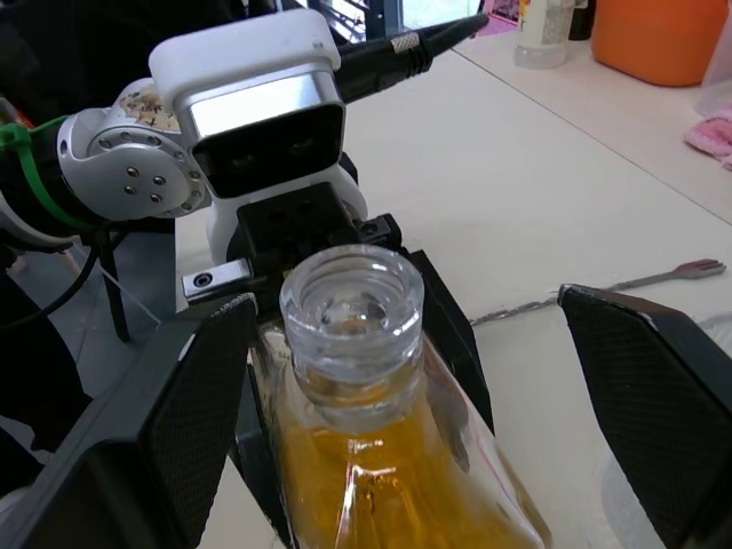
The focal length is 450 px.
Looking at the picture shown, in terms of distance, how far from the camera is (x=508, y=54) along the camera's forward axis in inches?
23.52

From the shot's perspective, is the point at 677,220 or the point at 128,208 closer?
the point at 128,208

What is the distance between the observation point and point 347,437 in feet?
0.314

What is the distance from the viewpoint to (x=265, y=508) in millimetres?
109

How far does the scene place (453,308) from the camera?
141mm

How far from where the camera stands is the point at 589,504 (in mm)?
191

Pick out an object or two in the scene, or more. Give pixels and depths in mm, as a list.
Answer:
- long spoon [641,278]: 281 mm

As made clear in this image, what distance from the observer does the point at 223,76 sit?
0.345 ft

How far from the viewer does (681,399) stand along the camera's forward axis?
64 mm

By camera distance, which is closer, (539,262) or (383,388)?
(383,388)

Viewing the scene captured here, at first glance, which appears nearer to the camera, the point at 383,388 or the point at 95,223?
the point at 383,388

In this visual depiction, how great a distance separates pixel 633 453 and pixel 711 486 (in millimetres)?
16

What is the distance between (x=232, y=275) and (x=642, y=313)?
0.351ft

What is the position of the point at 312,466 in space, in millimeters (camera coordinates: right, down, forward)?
(-12, 42, 97)

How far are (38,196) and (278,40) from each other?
0.588 ft

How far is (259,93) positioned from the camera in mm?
108

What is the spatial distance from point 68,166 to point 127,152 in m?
0.030

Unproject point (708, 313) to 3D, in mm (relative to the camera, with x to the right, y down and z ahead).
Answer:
(197, 25, 256)
